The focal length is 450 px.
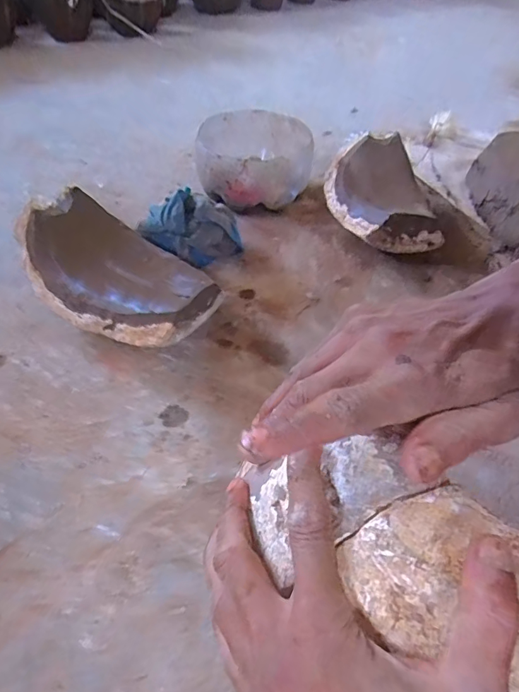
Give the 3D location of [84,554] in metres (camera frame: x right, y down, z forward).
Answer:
(-0.192, 0.228, 0.489)

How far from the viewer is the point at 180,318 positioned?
0.60m

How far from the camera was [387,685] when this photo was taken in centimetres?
16.7

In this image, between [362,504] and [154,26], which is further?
[154,26]

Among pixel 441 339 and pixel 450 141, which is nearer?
pixel 441 339

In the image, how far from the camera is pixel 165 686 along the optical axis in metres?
0.42

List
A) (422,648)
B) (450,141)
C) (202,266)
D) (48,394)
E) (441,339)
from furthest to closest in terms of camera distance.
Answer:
(450,141) > (202,266) > (48,394) > (441,339) > (422,648)

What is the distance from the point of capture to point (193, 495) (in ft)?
1.77

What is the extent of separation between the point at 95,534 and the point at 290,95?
132.0cm

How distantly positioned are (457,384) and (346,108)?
1.39 m

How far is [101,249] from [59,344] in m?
0.16

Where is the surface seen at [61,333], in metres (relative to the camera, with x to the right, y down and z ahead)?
(-0.306, -0.020, 0.689)

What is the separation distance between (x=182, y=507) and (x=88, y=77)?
1.37 m

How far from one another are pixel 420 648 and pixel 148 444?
443 millimetres

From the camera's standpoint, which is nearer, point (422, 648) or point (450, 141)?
point (422, 648)

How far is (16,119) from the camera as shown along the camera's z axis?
48.12 inches

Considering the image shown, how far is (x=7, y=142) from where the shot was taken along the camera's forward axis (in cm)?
113.6

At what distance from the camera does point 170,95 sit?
1.38 m

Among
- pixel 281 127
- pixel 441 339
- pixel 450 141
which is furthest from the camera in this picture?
pixel 450 141

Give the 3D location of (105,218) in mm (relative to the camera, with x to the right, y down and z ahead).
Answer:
(-257, -212, 743)

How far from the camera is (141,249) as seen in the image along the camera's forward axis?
72.2 cm

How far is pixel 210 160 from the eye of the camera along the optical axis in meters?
0.86

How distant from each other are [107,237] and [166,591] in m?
0.52
